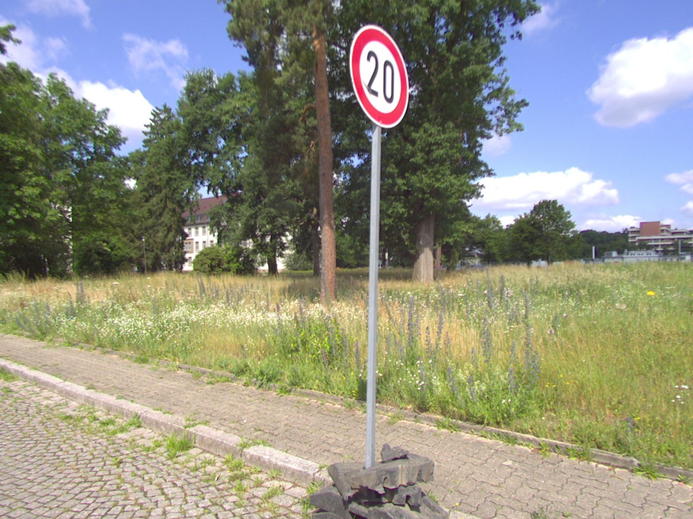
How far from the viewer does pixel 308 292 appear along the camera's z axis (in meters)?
22.6

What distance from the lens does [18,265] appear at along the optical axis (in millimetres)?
30972

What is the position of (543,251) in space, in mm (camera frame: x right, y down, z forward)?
(31461, -1201, 78495)

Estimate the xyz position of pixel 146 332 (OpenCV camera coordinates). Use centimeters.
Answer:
(-347, 123, 821)

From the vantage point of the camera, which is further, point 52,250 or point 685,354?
point 52,250

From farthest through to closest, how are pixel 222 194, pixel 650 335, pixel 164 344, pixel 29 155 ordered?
1. pixel 222 194
2. pixel 29 155
3. pixel 164 344
4. pixel 650 335

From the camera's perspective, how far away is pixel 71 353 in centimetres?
873

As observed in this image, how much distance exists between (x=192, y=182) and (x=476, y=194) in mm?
37919

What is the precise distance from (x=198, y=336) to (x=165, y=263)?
66699mm

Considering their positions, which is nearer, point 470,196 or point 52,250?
point 470,196

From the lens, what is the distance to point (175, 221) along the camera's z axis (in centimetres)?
6682

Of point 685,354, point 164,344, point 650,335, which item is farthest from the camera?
point 164,344

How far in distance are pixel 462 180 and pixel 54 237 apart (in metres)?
25.1

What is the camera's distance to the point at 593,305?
11.8 m

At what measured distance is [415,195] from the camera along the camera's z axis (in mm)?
26796

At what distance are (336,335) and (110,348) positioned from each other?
469cm

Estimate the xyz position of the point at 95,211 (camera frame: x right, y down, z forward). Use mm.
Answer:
(-21958, -4135, 41361)

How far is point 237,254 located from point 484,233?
37.5 meters

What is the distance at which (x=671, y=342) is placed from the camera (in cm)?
636

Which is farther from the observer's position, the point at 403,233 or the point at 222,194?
the point at 222,194

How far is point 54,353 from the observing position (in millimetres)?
8727

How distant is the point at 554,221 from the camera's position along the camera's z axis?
3074 inches

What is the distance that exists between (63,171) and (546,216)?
223 feet
